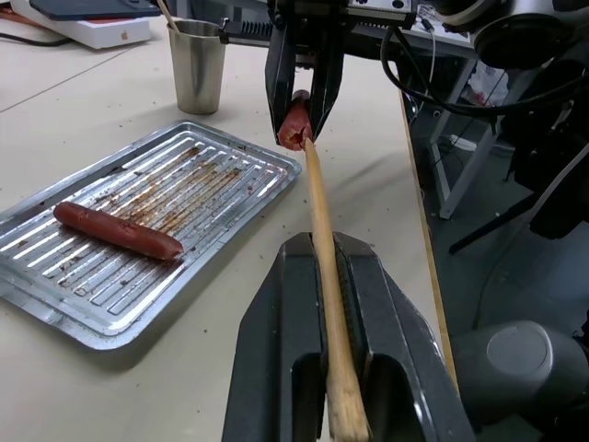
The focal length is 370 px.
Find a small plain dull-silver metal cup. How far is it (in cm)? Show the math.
Location: (197, 48)
Opposite edges: (194, 20), (206, 113)
Apparent span = √((206 − 194)² + (113 − 20)²) = 94 px
True span ≈ 10.1 cm
Distance from the camera = focal length × true span / apparent span = 370 × 10.1 / 94 = 39.8 cm
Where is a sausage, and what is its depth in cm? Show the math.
Location: (103, 226)
Opposite edges: (114, 243), (122, 219)
Apparent span = √((122 − 114)² + (243 − 219)²) = 25 px
True span ≈ 1.7 cm
Distance from the camera = focal length × true span / apparent span = 370 × 1.7 / 25 = 25.2 cm
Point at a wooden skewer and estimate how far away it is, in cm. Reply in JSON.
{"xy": [348, 423], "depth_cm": 5.8}
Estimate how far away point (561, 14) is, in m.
0.257
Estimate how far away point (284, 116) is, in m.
0.191
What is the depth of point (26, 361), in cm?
17.5
